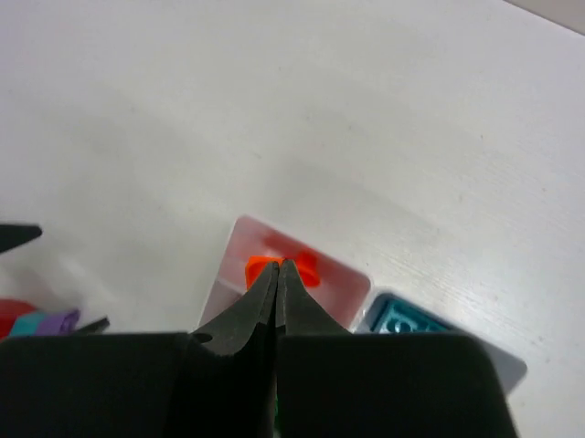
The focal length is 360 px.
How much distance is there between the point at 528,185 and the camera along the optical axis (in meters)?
0.342

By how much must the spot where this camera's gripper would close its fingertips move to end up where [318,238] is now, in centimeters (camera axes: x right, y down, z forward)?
(2.9, -0.3, 20.5)

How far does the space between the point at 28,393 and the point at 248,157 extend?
0.352 metres

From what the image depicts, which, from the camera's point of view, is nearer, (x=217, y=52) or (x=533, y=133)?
(x=533, y=133)

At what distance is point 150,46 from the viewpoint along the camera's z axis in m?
0.403

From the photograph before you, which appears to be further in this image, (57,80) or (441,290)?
(57,80)

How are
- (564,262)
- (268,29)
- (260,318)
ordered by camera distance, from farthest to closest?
(268,29) → (564,262) → (260,318)

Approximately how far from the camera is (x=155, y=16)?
0.407m

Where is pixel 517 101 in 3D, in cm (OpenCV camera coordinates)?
(22.1, -11.9, 35.4)

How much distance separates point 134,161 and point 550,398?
45.9cm

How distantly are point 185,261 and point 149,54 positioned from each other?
0.778 feet

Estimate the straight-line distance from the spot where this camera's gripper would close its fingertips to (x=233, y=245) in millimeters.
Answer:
100

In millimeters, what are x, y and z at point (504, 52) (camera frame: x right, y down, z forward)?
(213, -172, 362)

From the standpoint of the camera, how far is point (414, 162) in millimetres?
355

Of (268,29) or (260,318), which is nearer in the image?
(260,318)

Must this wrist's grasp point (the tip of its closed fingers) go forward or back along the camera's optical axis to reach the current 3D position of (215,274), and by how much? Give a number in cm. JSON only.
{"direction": "forward", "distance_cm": 21.0}

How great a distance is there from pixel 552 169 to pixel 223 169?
1.056ft

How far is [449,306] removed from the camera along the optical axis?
333 mm

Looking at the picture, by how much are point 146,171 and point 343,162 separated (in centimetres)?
20.6

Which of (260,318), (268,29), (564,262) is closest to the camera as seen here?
(260,318)

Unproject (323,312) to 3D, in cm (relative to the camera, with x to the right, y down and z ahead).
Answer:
(0.7, 2.3, 9.1)

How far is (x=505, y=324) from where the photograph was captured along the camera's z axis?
32.6 cm

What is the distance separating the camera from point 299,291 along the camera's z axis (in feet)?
0.350

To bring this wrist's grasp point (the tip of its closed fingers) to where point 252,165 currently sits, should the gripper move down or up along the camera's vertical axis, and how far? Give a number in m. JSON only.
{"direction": "up", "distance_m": 0.077}

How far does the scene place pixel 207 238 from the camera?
365 mm

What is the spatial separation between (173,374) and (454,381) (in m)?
0.025

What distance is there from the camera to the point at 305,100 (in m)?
0.376
